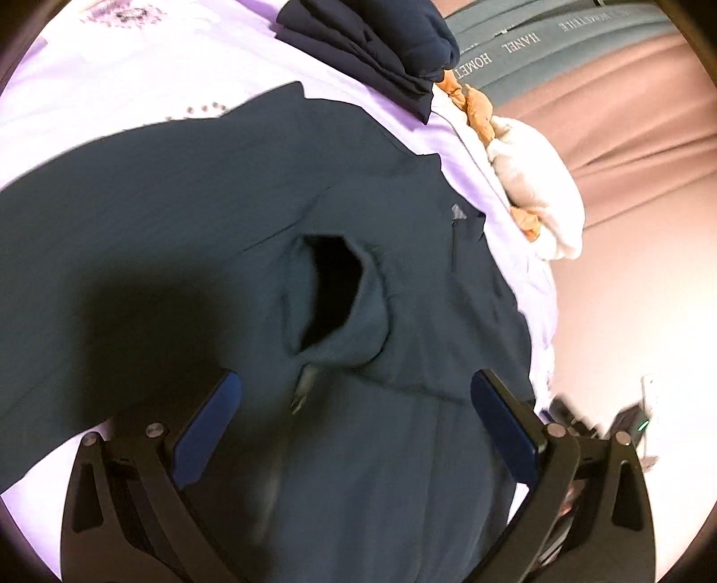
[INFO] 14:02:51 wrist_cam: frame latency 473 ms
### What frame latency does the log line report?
The log line reports a frame latency of 473 ms.

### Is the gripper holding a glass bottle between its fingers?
No, it is not.

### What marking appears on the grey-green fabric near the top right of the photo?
Pale printed lettering

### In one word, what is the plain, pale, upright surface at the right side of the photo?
Wall

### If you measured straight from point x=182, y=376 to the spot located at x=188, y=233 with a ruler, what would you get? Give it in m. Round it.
about 0.07m

